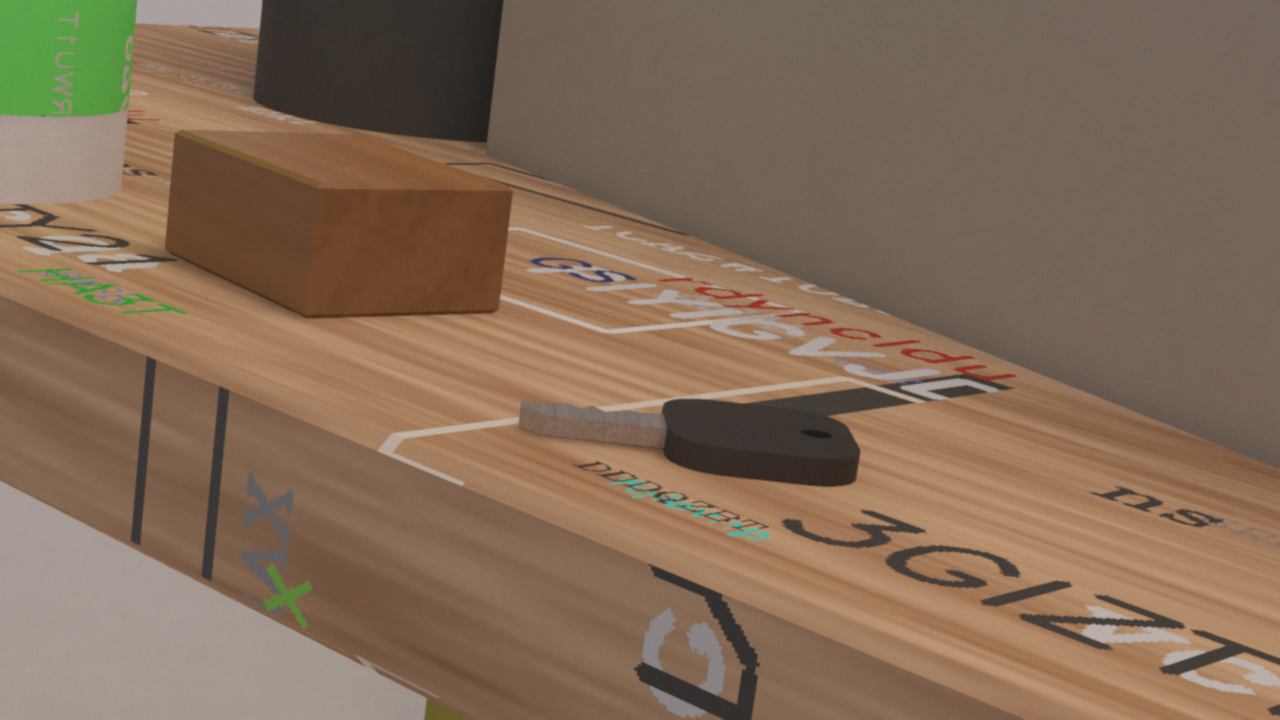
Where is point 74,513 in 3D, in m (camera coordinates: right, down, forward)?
(-0.079, 0.021, 0.323)

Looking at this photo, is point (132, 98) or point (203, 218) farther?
point (132, 98)

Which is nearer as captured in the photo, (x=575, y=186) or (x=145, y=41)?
(x=575, y=186)

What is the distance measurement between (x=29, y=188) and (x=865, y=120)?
0.470 feet

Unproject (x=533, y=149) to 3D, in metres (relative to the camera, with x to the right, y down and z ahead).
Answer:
(-0.023, -0.046, 0.501)

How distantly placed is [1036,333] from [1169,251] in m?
0.03

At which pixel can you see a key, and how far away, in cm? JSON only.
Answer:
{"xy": [718, 438], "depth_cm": 28.2}

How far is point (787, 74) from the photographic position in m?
0.42

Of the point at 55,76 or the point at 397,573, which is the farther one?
the point at 55,76

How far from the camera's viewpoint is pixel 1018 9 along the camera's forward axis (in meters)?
0.37

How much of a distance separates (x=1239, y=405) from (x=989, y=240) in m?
0.06

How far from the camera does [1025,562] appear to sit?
0.26m

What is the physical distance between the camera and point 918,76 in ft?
1.27

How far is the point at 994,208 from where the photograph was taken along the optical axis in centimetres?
37.2

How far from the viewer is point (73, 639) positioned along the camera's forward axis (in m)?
2.48

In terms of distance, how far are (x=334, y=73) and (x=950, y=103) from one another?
19.6cm

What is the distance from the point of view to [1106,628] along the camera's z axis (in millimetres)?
240

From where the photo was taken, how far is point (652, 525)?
25.5 centimetres
